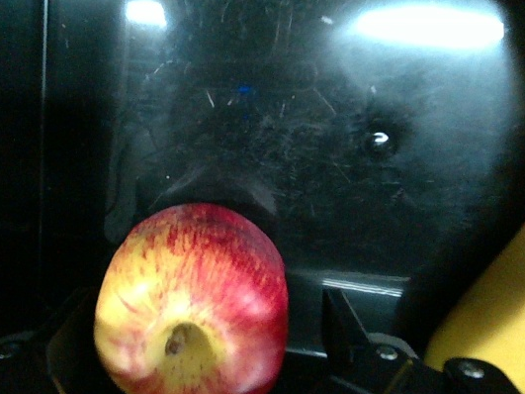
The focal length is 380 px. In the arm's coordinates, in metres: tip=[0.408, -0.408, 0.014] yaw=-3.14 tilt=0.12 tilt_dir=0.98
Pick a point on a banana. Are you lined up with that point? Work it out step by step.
Banana: at (497, 305)
Spot straight below the gripper: (210, 315)
Gap right in the image ~ 0.116 m
Gap up in the image ~ 0.009 m
Image right, in the arm's axes = (cos(yaw), sin(yaw)) = (cos(-3.14), sin(-3.14)) = (-1.000, -0.002)
Image up, in the arm's axes = (-sin(yaw), cos(yaw)) = (0.002, -1.000)
Move = gap right * image right + gap up * image up = 0.116 * (-1.000, -0.002) + 0.009 * (0.002, -1.000) = (-0.116, -0.009) m
Goal = tip + move = (0.408, -0.408) + (-0.116, -0.009) = (0.292, -0.417) m
Length of the move = sqrt((-0.116)**2 + (-0.009)**2) = 0.116 m
Lined up (within 0.02 m)? 0.116 >= 0.02, so no
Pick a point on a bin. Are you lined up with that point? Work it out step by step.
Bin: at (310, 127)
Spot straight below the gripper: (210, 315)
Gap right in the image ~ 0.043 m
Gap up in the image ~ 0.079 m
Image right, in the arm's axes = (cos(yaw), sin(yaw)) = (cos(-3.14), sin(-3.14)) = (-1.000, -0.002)
Image up, in the arm's axes = (-sin(yaw), cos(yaw)) = (0.002, -1.000)
Move = gap right * image right + gap up * image up = 0.043 * (-1.000, -0.002) + 0.079 * (0.002, -1.000) = (-0.043, -0.079) m
Goal = tip + move = (0.408, -0.408) + (-0.043, -0.079) = (0.365, -0.487) m
Length of the move = sqrt((-0.043)**2 + (-0.079)**2) = 0.090 m
Lined up (within 0.02 m)? 0.090 >= 0.02, so no
